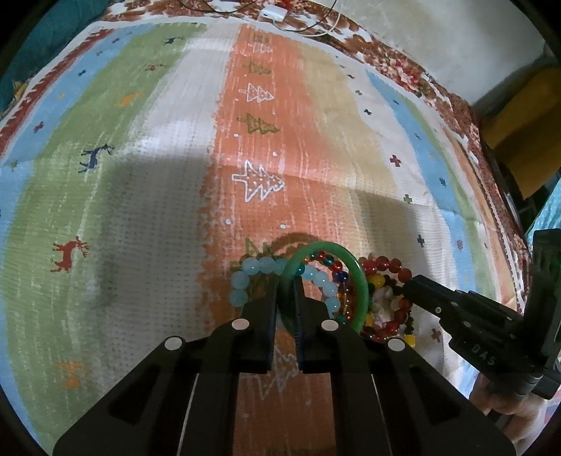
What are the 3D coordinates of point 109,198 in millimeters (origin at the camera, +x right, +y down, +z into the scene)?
(-123, -24, 114)

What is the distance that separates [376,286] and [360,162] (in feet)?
0.455

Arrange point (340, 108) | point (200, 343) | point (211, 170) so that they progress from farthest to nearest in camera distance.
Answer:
point (340, 108) → point (211, 170) → point (200, 343)

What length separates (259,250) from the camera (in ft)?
0.477

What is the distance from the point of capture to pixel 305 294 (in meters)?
0.146

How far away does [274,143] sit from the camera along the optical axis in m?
0.187

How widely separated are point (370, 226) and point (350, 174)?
5.8 centimetres

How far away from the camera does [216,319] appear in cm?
11.8

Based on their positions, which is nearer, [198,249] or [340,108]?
[198,249]

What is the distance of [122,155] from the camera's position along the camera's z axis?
0.415 ft

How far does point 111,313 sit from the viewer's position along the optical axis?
0.299 ft

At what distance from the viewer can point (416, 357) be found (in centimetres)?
5.4

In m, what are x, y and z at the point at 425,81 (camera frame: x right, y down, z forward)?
(0.588, -0.624, 0.583)

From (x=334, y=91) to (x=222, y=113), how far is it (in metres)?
0.206

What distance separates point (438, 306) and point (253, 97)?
0.268m

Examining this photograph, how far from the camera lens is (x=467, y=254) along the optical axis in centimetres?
27.4

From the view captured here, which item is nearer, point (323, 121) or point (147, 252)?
point (147, 252)

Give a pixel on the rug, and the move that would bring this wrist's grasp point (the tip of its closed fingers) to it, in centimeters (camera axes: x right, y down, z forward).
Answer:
(175, 210), offset (-7.3, -4.9, 0.1)
